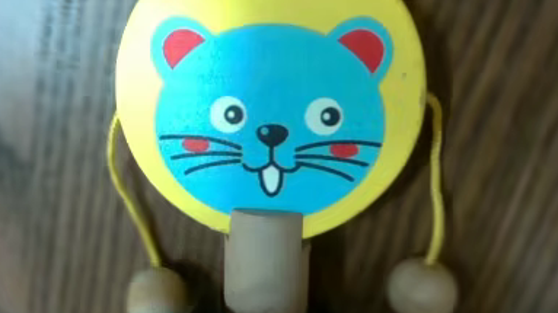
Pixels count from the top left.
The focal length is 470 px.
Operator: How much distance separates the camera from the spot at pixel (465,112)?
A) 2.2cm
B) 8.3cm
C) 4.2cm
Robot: B
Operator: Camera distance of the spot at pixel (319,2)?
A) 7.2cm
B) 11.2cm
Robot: A
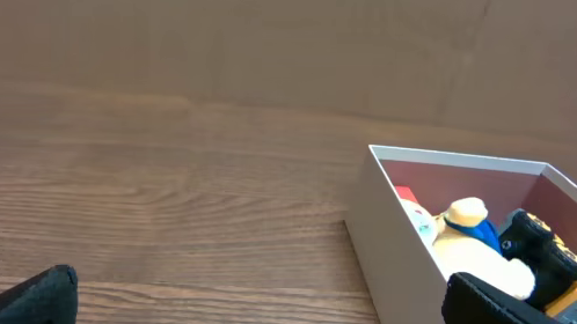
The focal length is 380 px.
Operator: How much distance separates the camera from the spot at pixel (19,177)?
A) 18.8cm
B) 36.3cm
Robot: B
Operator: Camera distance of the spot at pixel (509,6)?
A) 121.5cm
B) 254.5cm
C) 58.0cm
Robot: C
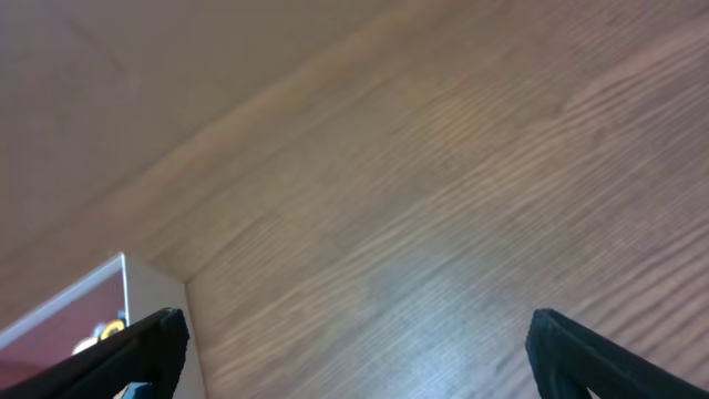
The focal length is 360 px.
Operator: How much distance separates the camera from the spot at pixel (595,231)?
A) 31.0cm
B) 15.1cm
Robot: A
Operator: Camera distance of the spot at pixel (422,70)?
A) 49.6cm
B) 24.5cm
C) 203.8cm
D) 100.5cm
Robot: A
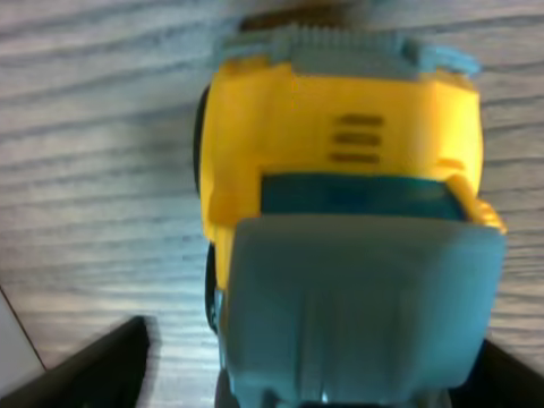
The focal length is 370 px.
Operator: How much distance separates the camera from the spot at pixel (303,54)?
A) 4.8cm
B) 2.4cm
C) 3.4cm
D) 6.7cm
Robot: D
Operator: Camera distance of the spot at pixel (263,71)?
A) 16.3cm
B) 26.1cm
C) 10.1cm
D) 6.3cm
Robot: D
